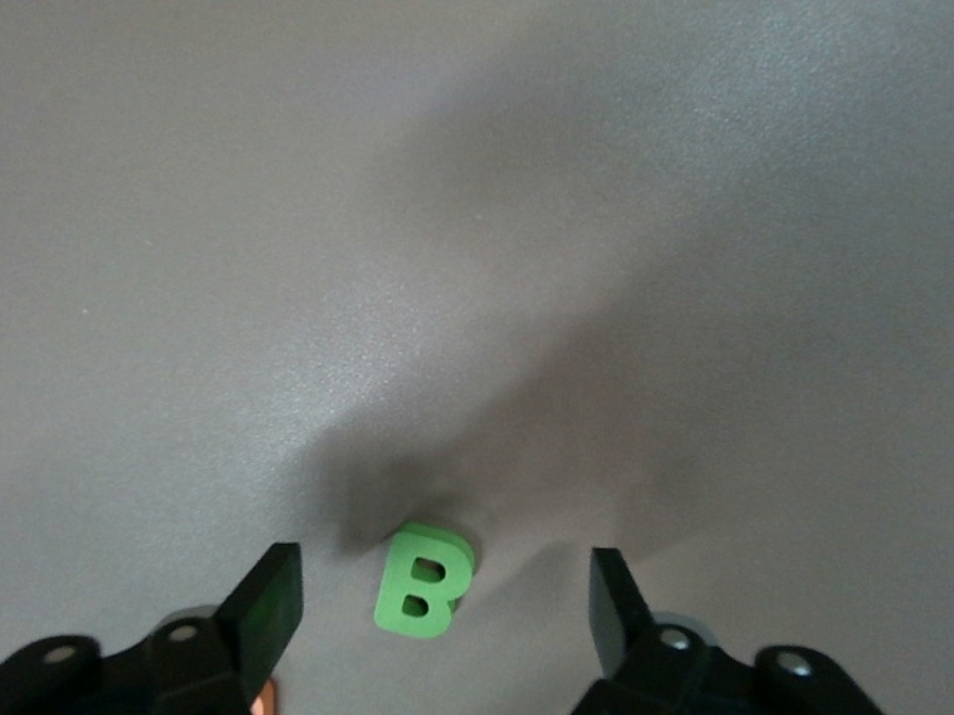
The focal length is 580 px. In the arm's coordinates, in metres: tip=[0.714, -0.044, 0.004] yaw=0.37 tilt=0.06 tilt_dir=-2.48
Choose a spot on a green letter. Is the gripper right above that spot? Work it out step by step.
Green letter: at (424, 580)
Spot straight below the gripper: (445, 581)
Gap right in the picture ≈ -0.007 m
Gap up in the picture ≈ -0.001 m
Picture right, in the arm's axes = (cos(yaw), sin(yaw)) = (cos(0.37), sin(0.37)) = (0.932, 0.362)
Picture up, in the arm's axes = (-sin(yaw), cos(yaw)) = (-0.362, 0.932)
Move = gap right * picture right + gap up * picture up = -0.007 * (0.932, 0.362) + (-0.001) * (-0.362, 0.932) = (-0.006, -0.003) m
Target = tip + move = (0.714, -0.044) + (-0.006, -0.003) = (0.708, -0.047) m
Length of the move = sqrt((-0.006)^2 + (-0.003)^2) = 0.007 m
Lined up (within 0.02 m)? 0.007 < 0.02, so yes
